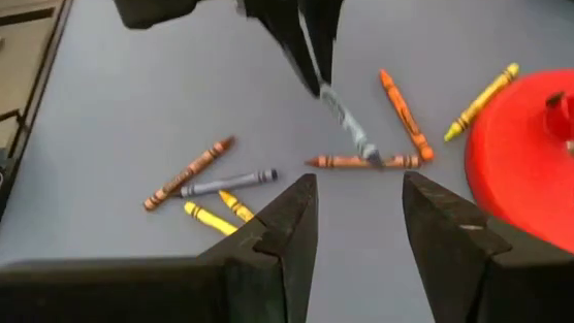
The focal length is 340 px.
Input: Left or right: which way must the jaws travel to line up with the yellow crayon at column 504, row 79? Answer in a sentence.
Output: Horizontally, the yellow crayon at column 504, row 79 is offset from the gripper to the right.
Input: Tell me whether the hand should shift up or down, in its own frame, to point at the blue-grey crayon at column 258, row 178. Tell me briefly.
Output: Go down.
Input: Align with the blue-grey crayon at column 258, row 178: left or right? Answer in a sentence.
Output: The blue-grey crayon at column 258, row 178 lies to the gripper's left.
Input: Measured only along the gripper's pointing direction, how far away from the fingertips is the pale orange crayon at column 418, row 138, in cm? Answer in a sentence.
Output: To be level with the pale orange crayon at column 418, row 138, the gripper must still advance 15.2cm.
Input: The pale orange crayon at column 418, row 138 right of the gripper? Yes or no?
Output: yes
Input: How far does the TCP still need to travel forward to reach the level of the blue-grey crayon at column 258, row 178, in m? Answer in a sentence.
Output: Moving straight along its axis, the tool tip reaches the level of the blue-grey crayon at column 258, row 178 after 0.147m.
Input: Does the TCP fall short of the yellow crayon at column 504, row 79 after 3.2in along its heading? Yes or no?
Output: yes
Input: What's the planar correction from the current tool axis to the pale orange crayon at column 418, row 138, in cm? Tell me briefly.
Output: Go 6.0cm right and 3.8cm down.
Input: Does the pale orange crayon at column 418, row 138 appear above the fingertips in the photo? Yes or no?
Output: Yes.
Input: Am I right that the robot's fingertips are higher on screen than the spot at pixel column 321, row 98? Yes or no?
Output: No.
